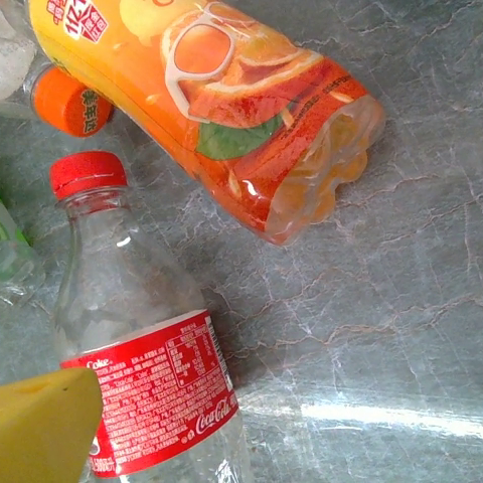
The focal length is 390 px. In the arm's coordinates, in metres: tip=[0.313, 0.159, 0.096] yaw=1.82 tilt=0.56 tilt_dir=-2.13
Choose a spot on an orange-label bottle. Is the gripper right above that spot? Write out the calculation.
Orange-label bottle: at (240, 111)
Where the gripper would land: (370, 311)
Error right in the image ≈ -0.024 m
Error up in the image ≈ 0.070 m
Image right, in the arm's axes = (cos(yaw), sin(yaw)) = (cos(1.82), sin(1.82)) = (-0.247, 0.969)
Image up, in the arm's axes = (-sin(yaw), cos(yaw)) = (-0.969, -0.247)
Move = error right * image right + error up * image up = -0.024 * (-0.247, 0.969) + 0.070 * (-0.969, -0.247) = (-0.062, -0.041) m
Goal = tip + move = (0.313, 0.159) + (-0.062, -0.041) = (0.251, 0.118) m
Distance to move = sqrt((-0.062)^2 + (-0.041)^2) = 0.074 m
Lined up (within 0.02 m)? 0.074 >= 0.02, so no
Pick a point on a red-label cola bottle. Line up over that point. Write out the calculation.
Red-label cola bottle: at (145, 382)
Where the gripper would land: (370, 311)
Error right in the image ≈ -0.069 m
Error up in the image ≈ -0.021 m
Image right, in the arm's axes = (cos(yaw), sin(yaw)) = (cos(1.82), sin(1.82)) = (-0.247, 0.969)
Image up, in the arm's axes = (-sin(yaw), cos(yaw)) = (-0.969, -0.247)
Move = error right * image right + error up * image up = -0.069 * (-0.247, 0.969) + (-0.021) * (-0.969, -0.247) = (0.037, -0.062) m
Goal = tip + move = (0.313, 0.159) + (0.037, -0.062) = (0.350, 0.097) m
Distance to move = sqrt(0.037^2 + (-0.062)^2) = 0.072 m
Lined up before the move (within 0.02 m)? 0.072 >= 0.02, so no
